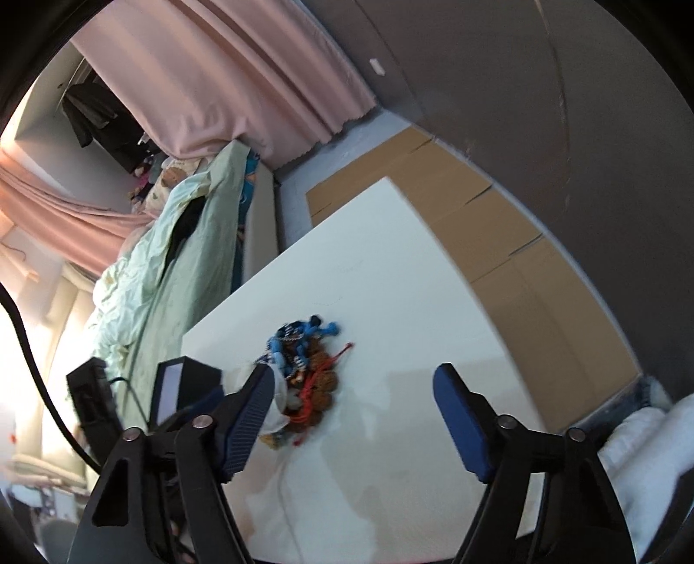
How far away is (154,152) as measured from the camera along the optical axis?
6.035 ft

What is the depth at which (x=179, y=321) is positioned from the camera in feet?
1.594

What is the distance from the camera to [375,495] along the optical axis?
15.3cm

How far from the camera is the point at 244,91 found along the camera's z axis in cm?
104.1

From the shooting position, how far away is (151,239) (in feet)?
3.351

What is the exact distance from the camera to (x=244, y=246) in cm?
83.9

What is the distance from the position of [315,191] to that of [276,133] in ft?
1.646

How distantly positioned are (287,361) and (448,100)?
0.860 metres

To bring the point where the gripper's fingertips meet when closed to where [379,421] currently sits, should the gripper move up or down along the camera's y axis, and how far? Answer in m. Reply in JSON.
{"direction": "down", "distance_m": 0.054}

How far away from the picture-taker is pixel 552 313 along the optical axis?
1.603ft

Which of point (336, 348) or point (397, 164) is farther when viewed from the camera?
point (397, 164)

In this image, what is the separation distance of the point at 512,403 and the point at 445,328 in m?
0.073

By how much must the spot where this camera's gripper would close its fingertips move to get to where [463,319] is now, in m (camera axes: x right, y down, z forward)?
(0.078, -0.021, 0.049)

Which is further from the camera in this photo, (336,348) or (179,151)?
(179,151)

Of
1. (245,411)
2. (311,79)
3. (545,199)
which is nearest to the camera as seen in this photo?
(245,411)

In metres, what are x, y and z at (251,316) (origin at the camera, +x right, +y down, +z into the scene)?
(-0.128, 0.023, 0.328)

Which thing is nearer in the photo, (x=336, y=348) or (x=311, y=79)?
(x=336, y=348)

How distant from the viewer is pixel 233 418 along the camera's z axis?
7.5 centimetres

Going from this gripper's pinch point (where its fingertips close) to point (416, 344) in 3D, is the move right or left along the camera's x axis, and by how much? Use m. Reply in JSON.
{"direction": "right", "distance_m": 0.047}

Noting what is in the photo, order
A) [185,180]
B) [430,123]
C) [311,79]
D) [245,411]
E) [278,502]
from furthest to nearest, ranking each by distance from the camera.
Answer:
[311,79] > [430,123] > [185,180] > [278,502] > [245,411]

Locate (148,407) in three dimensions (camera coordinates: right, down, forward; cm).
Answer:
(-43.3, 23.2, 41.5)

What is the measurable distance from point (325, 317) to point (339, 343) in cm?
3.4

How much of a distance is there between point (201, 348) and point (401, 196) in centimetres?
35.9

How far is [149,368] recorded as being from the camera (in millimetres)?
488

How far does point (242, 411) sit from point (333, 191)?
4.103 ft

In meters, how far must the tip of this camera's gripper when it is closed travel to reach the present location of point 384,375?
0.075

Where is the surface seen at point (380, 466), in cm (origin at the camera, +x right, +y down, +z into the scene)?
(2.1, 12.0, 16.4)
